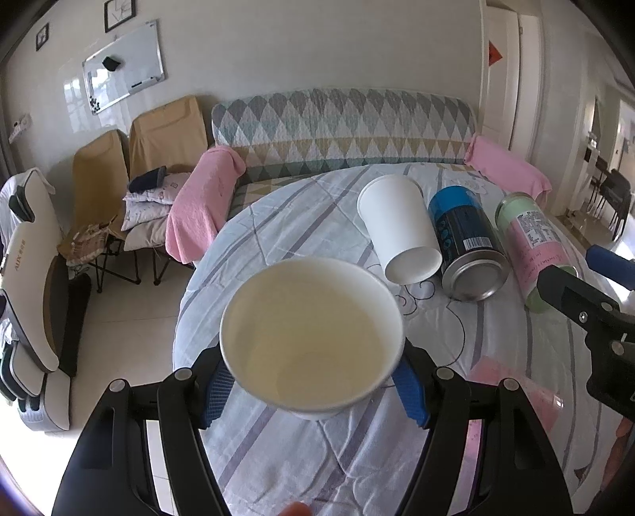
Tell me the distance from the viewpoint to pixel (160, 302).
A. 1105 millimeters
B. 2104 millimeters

A. 1105 millimeters

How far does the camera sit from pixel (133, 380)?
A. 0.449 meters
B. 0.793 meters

B. 0.793 meters

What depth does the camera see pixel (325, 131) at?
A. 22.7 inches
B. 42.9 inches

B. 42.9 inches

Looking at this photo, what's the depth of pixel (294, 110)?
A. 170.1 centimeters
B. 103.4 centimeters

B. 103.4 centimeters

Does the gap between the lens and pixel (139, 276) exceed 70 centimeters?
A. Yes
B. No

A. Yes

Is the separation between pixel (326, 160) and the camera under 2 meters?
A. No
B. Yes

B. Yes

